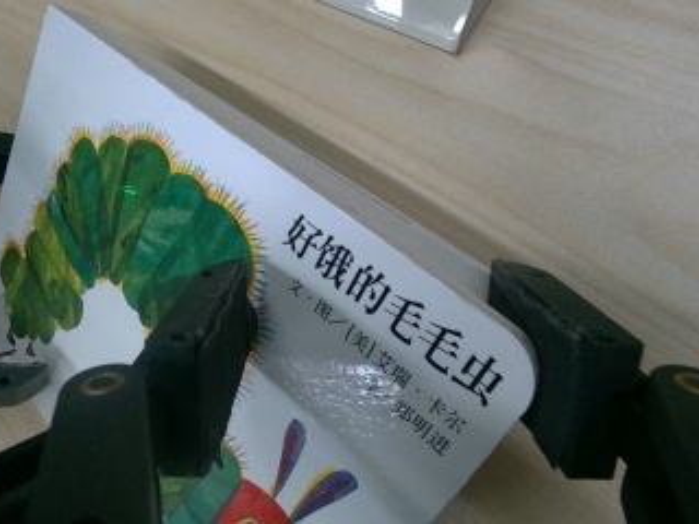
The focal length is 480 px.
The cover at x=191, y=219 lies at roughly 10.5 cm from the camera.
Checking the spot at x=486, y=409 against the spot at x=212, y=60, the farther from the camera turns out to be the spot at x=212, y=60.
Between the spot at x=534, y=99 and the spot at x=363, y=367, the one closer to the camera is the spot at x=363, y=367.
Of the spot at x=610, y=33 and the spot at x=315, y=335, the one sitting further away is the spot at x=610, y=33.
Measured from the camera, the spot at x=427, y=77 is 15.0 cm away.
